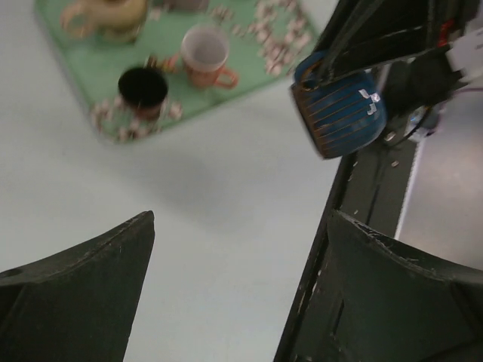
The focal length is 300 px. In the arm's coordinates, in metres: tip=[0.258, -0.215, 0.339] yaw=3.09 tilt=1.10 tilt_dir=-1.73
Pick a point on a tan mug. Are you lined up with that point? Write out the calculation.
Tan mug: pixel (119, 19)
Going straight down, the gripper lands at: (202, 236)
Offset right in the picture ≈ -0.131 m
Offset up in the picture ≈ 0.313 m
Picture right, in the arm's axes = (cos(yaw), sin(yaw)) = (cos(3.09), sin(3.09)) = (-0.999, 0.052)
Picture up, in the arm's axes = (-sin(yaw), cos(yaw)) = (-0.052, -0.999)
Move = offset right × picture right + offset up × picture up = -0.131 × (-0.999, 0.052) + 0.313 × (-0.052, -0.999) = (0.115, -0.319) m
Goal = tip + move = (0.258, -0.215) + (0.115, -0.319) = (0.373, -0.534) m
Length of the move = √(0.115² + (-0.319)²) = 0.339 m
Lined up (within 0.02 m)? 0.339 ≥ 0.02, so no
